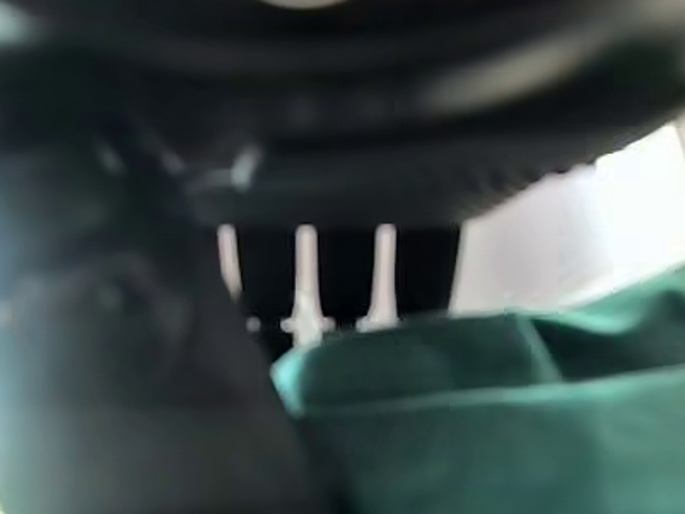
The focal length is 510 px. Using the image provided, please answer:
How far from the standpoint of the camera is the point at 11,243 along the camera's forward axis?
7.3 cm

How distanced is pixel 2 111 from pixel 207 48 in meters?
0.030

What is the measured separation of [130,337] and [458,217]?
68 mm

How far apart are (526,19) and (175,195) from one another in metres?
0.055

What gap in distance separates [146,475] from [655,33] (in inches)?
3.84

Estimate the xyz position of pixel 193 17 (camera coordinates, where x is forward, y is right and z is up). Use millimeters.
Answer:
(75, -20, 31)

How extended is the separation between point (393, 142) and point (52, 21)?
5.0 cm

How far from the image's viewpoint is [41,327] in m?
0.072

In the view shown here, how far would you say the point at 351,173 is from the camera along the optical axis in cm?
9.1

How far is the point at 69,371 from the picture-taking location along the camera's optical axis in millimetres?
71

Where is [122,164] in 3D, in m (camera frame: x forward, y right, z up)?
(0.075, -0.031, 0.013)

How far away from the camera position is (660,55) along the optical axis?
8.2 centimetres

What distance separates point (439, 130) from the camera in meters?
0.084

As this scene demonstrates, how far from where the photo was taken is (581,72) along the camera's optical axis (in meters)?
0.082

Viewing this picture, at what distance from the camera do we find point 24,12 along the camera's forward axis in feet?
0.241

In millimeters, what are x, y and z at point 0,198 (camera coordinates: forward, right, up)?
(73, -48, 8)

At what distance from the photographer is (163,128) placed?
0.080m

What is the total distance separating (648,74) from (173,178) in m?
0.072
